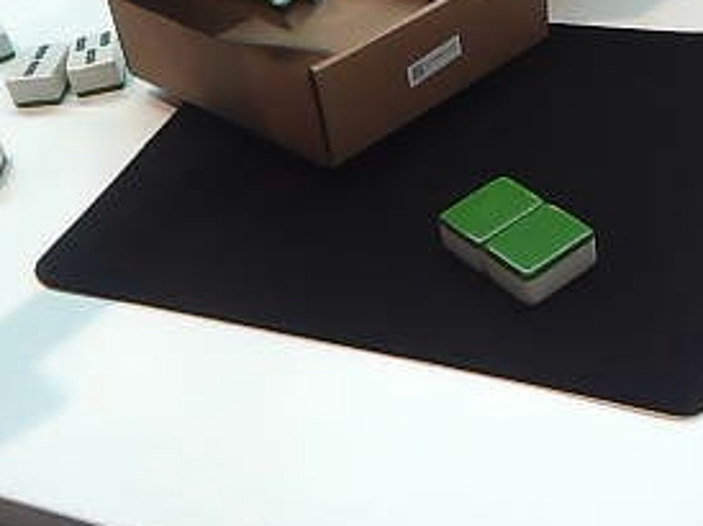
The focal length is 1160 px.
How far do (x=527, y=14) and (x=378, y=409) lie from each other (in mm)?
285

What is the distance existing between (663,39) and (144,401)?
372 millimetres

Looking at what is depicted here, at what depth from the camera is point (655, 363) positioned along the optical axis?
50.9 cm

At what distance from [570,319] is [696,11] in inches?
10.78

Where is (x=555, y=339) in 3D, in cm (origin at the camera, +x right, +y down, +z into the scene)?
(9.3, 3.5, 53.1)

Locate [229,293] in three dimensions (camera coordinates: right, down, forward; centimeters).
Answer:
(-6.2, 1.5, 59.9)

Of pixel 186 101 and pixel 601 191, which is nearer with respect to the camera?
pixel 601 191

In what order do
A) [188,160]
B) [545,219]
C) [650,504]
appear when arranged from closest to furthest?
[650,504] → [545,219] → [188,160]

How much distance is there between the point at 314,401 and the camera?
0.54 m

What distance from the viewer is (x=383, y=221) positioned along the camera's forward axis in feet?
2.02

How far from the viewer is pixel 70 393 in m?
0.57

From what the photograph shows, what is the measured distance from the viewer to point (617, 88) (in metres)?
0.66

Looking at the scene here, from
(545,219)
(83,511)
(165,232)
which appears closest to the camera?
(83,511)

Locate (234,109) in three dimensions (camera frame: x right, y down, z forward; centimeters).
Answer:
(-6.7, -8.8, 66.5)

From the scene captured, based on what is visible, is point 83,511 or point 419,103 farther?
point 419,103

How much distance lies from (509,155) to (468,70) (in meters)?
0.07

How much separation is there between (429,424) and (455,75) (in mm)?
236

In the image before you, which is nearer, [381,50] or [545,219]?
[545,219]

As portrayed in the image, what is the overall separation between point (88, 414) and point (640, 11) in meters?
0.41

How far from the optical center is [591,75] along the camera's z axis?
67.8 centimetres

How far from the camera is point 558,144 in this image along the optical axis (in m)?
0.63

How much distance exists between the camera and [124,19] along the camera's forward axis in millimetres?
701

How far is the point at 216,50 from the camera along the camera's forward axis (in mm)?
643
